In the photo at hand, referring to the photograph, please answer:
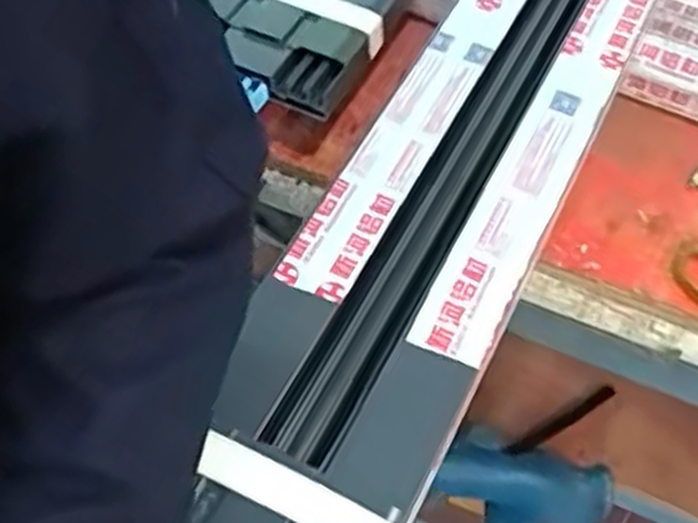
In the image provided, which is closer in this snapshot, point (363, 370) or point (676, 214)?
point (363, 370)

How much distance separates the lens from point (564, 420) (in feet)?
2.75

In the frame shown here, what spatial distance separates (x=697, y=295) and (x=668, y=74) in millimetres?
174

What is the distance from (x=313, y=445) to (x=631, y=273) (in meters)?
0.25

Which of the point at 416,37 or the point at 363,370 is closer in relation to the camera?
the point at 363,370

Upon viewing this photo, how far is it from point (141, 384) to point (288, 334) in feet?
0.52

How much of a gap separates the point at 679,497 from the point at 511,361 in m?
0.20

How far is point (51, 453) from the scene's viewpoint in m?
0.34

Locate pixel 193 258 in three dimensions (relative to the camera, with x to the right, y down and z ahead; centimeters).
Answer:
(-6.0, -0.2, 35.3)

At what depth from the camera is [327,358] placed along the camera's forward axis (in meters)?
0.49

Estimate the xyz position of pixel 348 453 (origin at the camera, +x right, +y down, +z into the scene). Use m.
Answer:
(0.001, 0.098, 0.462)

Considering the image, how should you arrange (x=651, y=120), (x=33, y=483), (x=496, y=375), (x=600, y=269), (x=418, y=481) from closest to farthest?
(x=33, y=483)
(x=418, y=481)
(x=600, y=269)
(x=651, y=120)
(x=496, y=375)

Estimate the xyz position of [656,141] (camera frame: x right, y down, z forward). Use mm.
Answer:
(233, -91, 640)

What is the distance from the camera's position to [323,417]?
1.560ft

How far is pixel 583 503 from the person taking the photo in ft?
2.30

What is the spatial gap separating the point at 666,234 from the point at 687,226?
18 millimetres

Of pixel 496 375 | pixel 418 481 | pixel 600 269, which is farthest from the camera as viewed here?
pixel 496 375

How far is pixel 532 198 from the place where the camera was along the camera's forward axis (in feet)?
1.78

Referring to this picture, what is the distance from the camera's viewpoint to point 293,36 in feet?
2.10

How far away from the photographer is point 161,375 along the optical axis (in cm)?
36.2

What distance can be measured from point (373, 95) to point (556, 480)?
333 millimetres

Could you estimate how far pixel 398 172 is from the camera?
0.56 m

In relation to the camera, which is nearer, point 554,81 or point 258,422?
point 258,422
